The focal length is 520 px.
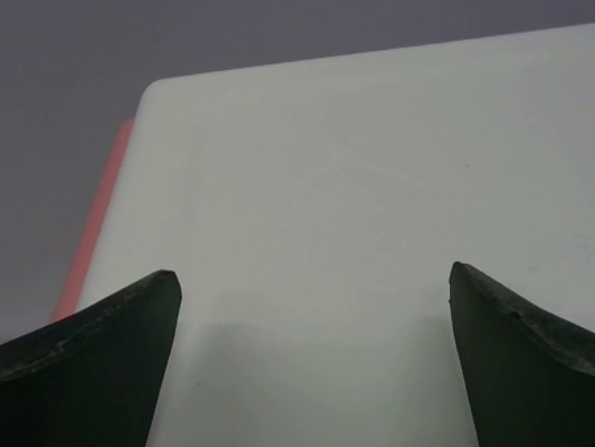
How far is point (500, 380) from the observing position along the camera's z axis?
4.04 inches

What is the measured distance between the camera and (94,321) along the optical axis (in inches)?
4.16

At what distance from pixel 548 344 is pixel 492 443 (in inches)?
1.41

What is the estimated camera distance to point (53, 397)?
0.09 m

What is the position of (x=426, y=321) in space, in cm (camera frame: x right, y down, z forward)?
(4.1, 3.1, 16.2)

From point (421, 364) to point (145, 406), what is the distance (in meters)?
0.08

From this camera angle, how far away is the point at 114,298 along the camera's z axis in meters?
0.12

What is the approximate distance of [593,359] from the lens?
0.08 m

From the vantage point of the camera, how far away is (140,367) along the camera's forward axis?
123mm

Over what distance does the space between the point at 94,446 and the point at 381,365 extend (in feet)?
0.28

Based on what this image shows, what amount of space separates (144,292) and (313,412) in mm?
63

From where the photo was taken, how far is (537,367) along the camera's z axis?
0.276ft

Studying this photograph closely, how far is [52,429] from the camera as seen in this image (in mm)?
86

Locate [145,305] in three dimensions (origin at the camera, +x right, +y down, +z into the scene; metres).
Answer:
(-0.036, 0.019, 0.126)

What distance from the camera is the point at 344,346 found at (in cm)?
16.3

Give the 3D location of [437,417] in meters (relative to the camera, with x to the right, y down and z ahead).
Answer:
(0.039, 0.055, 0.145)
